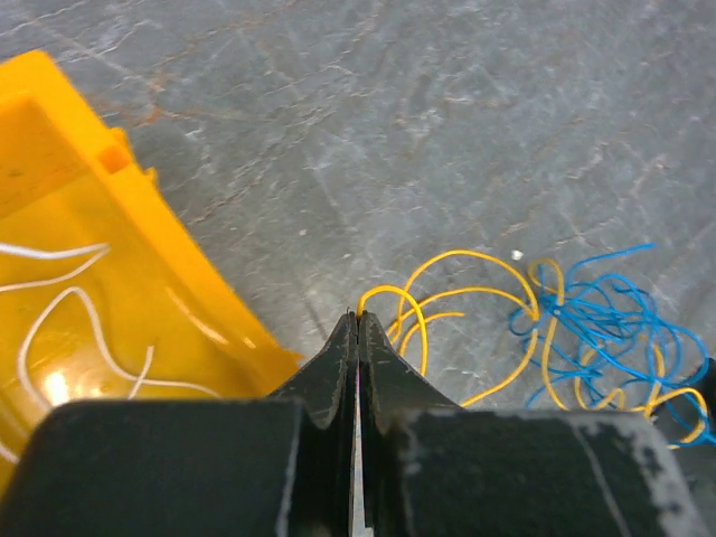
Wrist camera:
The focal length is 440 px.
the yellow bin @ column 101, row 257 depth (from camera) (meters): 0.183
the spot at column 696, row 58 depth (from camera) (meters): 0.356
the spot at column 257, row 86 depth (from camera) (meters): 0.219
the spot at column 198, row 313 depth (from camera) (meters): 0.194
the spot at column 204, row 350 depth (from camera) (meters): 0.196
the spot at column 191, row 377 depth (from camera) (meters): 0.193
